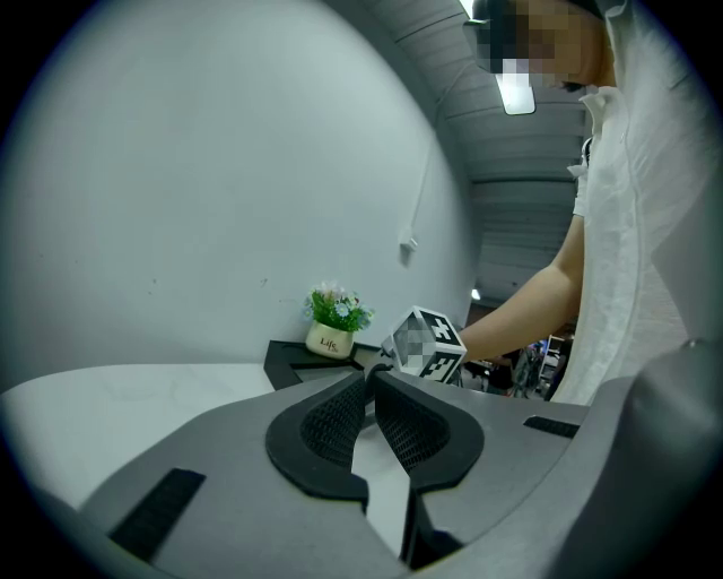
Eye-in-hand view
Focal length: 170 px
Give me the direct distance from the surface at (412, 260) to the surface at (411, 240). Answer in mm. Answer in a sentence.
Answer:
The estimated distance from the surface at (411, 240) to the surface at (412, 260) is 138 mm.
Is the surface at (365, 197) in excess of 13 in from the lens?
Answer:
Yes
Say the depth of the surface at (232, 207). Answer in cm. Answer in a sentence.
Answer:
The surface at (232, 207) appears at a camera distance of 30 cm.
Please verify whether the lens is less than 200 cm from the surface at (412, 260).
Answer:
Yes
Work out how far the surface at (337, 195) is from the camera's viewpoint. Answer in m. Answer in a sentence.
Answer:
The estimated depth of the surface at (337, 195) from the camera is 0.49 m.
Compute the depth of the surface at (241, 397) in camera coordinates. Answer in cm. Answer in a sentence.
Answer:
The estimated depth of the surface at (241, 397) from the camera is 25 cm.
